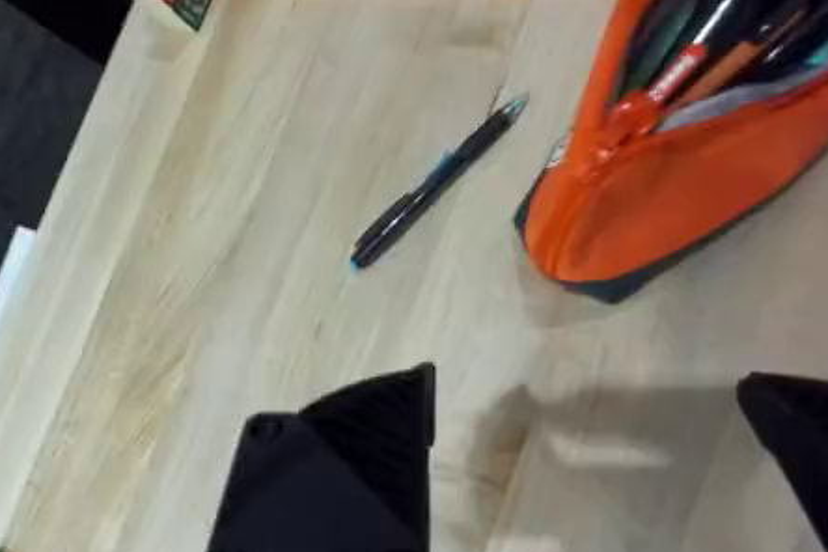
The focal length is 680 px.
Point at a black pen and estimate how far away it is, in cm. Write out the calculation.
Position in the image: (413, 204)
Opposite edges: (352, 264), (519, 97)
Span in pixels = √((519 - 352)² + (264 - 97)²) = 236 px
True span ≈ 14.1 cm
Distance from the camera = focal length × true span / span in pixels = 680 × 14.1 / 236 = 40.6 cm
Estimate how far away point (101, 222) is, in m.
0.498
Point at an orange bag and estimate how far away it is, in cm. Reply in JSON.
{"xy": [653, 176], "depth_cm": 29.2}
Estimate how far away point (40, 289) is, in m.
0.505
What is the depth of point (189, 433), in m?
0.441
